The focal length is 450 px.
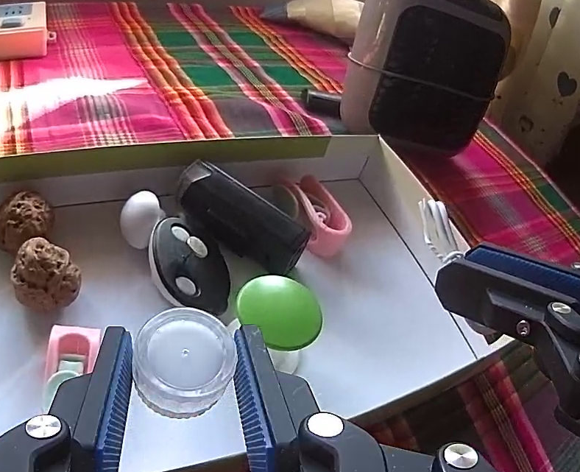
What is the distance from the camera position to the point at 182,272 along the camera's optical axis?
0.579 feet

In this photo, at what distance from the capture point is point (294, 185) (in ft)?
0.78

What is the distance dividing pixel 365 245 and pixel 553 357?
14.8cm

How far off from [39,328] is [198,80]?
0.787ft

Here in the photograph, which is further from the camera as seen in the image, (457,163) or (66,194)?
(457,163)

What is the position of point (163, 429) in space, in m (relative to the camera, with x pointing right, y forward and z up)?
(-0.043, 0.150, -0.071)

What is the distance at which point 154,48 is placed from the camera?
0.36m

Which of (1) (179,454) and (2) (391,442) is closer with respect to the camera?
(1) (179,454)

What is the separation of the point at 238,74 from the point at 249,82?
0.053ft

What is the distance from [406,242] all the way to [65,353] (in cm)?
19.4

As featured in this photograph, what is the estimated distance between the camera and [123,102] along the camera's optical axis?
0.28 meters

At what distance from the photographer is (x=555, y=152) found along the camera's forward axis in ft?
2.81

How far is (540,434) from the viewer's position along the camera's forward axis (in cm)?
20.1

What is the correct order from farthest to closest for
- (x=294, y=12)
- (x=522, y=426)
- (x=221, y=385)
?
(x=294, y=12) > (x=522, y=426) > (x=221, y=385)

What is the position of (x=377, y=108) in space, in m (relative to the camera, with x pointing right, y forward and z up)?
(0.063, 0.302, 0.086)

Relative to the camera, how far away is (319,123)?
0.33m

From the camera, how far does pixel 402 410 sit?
179mm

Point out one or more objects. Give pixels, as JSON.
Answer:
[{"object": "clear jar", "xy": [184, 370]}]
